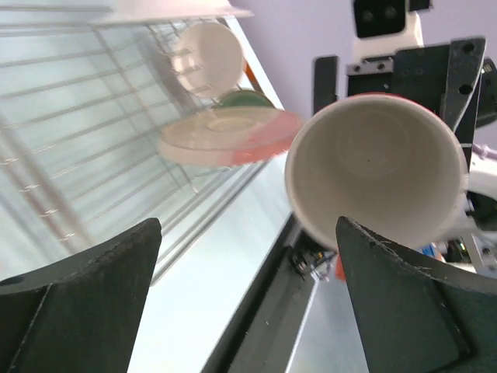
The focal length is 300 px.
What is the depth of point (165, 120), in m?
0.490
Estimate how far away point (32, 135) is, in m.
0.329
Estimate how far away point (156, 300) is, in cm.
38.9
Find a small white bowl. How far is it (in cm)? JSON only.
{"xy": [208, 57], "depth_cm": 49.0}
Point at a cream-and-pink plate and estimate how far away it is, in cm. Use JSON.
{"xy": [232, 135], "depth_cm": 37.8}
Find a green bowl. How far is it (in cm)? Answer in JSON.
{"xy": [246, 99], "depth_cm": 50.1}
